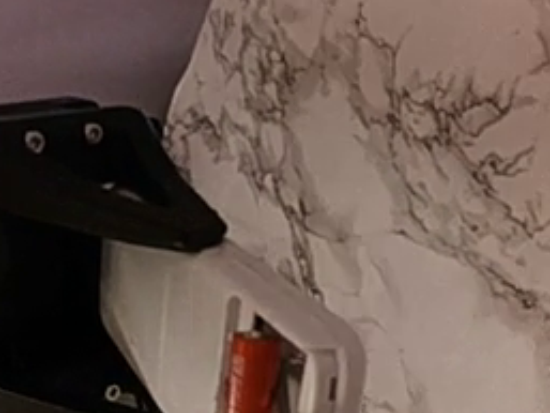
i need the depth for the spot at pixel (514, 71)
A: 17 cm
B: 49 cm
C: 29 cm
C
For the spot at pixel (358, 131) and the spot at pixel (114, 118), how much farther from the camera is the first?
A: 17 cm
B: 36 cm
A
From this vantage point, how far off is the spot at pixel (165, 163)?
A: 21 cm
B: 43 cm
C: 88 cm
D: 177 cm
A
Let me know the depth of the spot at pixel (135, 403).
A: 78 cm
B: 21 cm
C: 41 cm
B
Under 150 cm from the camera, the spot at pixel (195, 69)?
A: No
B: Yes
B
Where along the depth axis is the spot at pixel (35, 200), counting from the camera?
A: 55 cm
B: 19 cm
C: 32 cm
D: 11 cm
B
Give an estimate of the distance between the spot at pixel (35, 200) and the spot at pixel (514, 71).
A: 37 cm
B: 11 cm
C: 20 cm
C
